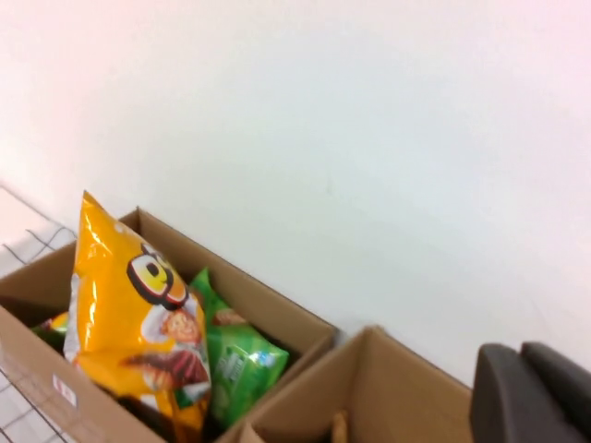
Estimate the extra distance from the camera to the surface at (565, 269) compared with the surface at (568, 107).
2.2 inches.
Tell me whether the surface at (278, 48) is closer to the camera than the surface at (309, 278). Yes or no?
Yes.
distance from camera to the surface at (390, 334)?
22.4 inches.
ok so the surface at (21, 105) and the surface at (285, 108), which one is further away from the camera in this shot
The surface at (21, 105).
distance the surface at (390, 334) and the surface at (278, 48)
11.7 inches.
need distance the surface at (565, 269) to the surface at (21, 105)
29.3 inches.
